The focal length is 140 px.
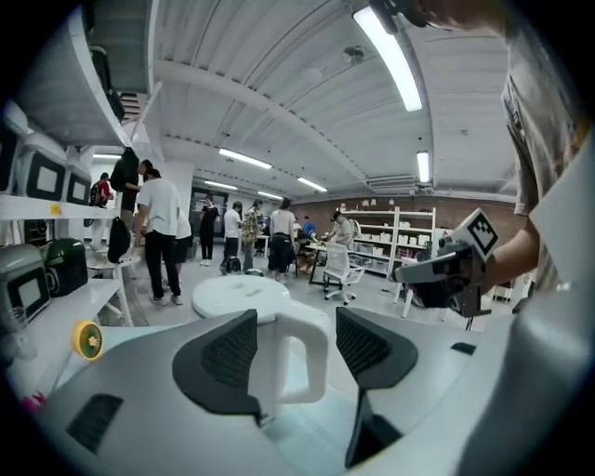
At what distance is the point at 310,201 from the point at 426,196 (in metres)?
4.14

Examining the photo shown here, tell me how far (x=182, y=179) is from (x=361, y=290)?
5.79m

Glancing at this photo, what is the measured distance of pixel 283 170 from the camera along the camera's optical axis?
4291 mm

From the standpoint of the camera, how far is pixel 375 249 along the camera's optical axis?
395.4 cm

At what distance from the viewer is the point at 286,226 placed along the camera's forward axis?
2401 mm

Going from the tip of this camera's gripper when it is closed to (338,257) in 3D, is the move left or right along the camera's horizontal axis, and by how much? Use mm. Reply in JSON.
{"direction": "right", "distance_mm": 627}

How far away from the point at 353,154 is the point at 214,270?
4.11m

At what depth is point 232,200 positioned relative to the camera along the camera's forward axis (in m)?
5.65

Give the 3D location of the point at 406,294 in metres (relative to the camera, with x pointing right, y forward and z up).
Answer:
(2.125, 2.234, -1.092)

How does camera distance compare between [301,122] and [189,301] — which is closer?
[189,301]

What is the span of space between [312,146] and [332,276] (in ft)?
9.04

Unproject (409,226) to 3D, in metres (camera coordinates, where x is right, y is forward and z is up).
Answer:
(3.082, 3.276, 0.337)

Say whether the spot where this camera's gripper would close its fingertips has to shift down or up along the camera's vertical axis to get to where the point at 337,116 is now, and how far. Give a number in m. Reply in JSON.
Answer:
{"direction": "up", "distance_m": 2.052}

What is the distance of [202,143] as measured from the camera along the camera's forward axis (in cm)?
270.1

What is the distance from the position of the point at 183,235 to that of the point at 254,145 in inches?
102.43

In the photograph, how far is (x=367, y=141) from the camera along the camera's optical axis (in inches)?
90.46

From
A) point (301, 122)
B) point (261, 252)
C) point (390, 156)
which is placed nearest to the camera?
point (301, 122)

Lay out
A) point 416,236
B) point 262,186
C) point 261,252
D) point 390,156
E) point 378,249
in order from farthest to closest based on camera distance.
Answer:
point 262,186
point 261,252
point 378,249
point 416,236
point 390,156

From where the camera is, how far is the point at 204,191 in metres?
5.21

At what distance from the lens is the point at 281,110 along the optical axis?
1.73m

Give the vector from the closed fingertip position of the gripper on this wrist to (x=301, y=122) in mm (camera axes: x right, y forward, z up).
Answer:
(57, 1902, 2063)

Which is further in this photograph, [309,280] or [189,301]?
[309,280]

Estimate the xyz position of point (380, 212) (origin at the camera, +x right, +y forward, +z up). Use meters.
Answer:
(2.459, 3.785, 0.778)

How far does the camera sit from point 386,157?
2649 millimetres

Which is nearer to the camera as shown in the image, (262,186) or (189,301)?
(189,301)

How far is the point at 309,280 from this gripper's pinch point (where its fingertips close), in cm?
298.8

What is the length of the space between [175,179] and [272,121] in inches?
139.55
